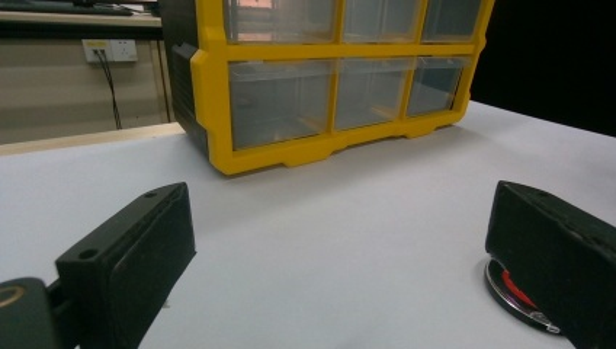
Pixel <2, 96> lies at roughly 1.081 metres from the camera.
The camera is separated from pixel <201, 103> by 0.253 metres.
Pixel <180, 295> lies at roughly 0.182 metres from the camera.
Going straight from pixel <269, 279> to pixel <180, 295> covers 0.052 metres.
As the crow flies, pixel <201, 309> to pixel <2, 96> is 1.388 metres.
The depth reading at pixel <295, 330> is 0.168 metres.
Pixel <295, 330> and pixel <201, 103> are 0.182 metres apart.
